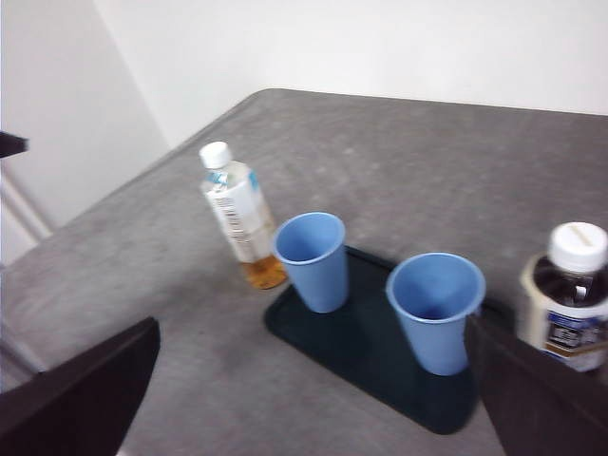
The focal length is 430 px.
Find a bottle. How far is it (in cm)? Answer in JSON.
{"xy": [231, 187], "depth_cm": 48.4}
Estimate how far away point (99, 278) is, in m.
0.700
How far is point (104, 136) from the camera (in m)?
1.277
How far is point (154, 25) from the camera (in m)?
1.143
